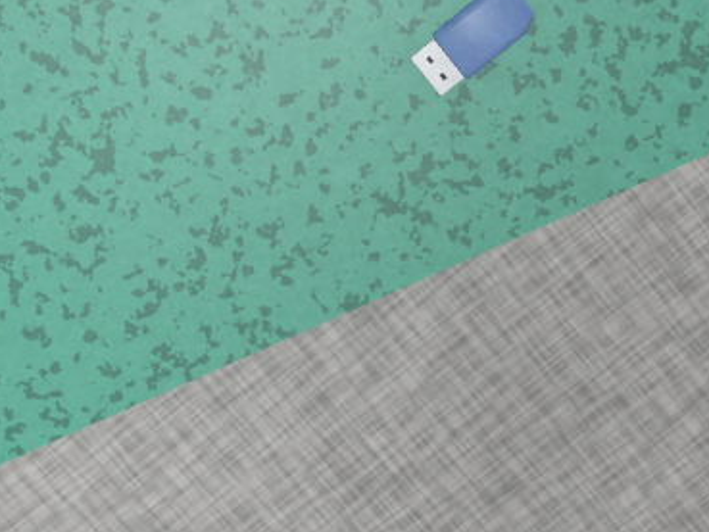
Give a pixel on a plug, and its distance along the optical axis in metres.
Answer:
(473, 37), 0.370 metres

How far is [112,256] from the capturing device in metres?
0.397

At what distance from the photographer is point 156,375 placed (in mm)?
406

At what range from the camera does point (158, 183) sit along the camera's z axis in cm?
39.1

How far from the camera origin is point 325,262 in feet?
1.299

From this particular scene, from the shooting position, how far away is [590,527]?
417 mm

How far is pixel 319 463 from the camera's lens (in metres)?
0.414

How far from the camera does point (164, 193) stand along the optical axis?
1.286 feet
